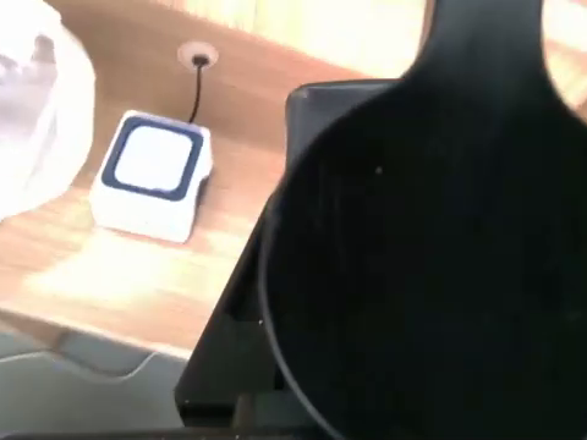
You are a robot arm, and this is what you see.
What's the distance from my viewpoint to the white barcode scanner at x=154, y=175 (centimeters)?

It's roughly 42.7 cm from the lens.

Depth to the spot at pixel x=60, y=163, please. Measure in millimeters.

The depth is 425 mm.

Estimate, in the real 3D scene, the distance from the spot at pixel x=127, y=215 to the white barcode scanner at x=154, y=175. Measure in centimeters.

Roughly 5.0 cm.

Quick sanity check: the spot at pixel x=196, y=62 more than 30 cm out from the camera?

Yes.

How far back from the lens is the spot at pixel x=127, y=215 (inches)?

I'd say 16.8 in.

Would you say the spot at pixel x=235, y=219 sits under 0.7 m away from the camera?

Yes.

